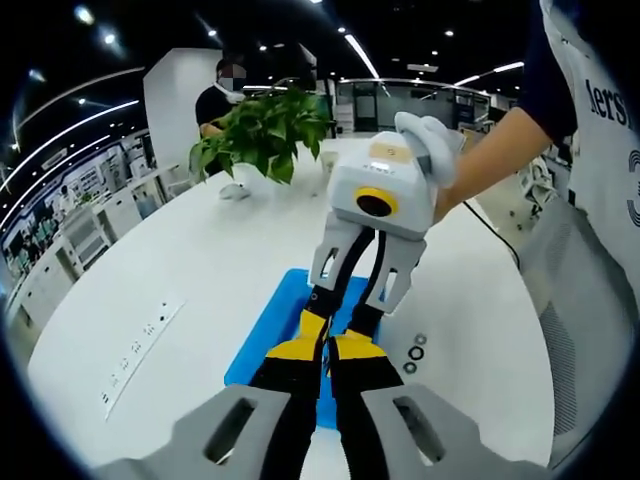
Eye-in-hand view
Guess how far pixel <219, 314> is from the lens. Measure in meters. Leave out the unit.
0.27
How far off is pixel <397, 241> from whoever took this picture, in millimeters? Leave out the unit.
156
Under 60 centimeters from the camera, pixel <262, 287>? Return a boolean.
True
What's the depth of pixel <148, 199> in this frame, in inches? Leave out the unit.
95
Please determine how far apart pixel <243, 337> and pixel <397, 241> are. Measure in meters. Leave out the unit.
0.22
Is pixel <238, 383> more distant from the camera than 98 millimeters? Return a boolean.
True
